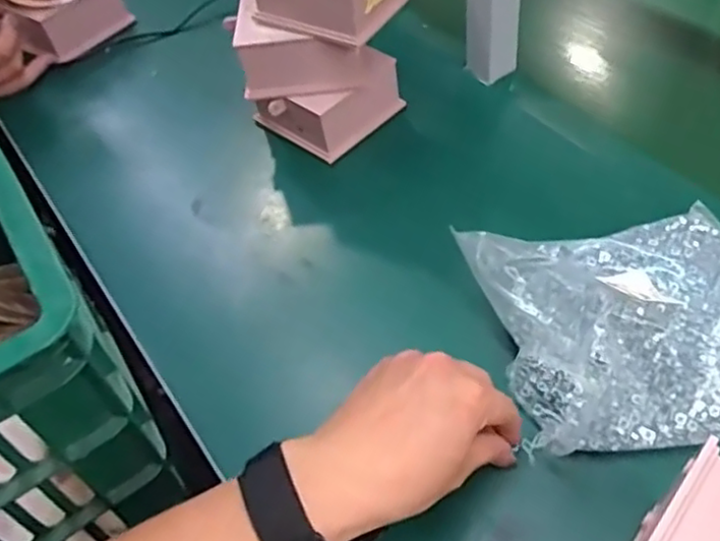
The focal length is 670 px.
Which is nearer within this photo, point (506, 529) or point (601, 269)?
point (506, 529)

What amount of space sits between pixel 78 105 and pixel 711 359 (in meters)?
0.667

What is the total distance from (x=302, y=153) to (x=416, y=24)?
239mm

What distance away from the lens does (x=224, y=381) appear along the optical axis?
0.572 m

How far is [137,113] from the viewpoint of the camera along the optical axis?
0.750 meters

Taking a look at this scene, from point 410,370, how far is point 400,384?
0.011m

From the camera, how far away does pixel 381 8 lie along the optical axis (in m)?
0.554

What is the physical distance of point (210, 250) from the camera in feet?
1.947

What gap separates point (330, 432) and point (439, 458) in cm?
6.0

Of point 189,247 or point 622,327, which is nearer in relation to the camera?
point 622,327

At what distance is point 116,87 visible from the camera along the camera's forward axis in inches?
30.02

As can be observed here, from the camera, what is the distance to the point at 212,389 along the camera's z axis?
22.44 inches

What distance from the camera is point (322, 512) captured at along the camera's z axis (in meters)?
0.343

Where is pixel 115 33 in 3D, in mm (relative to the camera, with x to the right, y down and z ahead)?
(-280, -277, 799)

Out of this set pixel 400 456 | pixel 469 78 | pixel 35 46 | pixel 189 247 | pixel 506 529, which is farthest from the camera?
pixel 35 46

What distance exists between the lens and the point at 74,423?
1.374 ft

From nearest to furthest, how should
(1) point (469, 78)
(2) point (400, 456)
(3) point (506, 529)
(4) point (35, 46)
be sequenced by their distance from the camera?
(2) point (400, 456) → (3) point (506, 529) → (1) point (469, 78) → (4) point (35, 46)

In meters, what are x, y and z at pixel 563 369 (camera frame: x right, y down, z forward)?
(0.139, 0.067, 0.449)

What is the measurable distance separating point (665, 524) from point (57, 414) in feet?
1.066

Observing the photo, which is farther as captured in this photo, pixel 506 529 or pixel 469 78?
pixel 469 78

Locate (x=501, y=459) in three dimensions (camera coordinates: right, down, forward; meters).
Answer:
(0.089, 0.117, 0.423)

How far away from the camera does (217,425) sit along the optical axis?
0.562m

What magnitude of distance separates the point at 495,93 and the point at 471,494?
1.309 ft
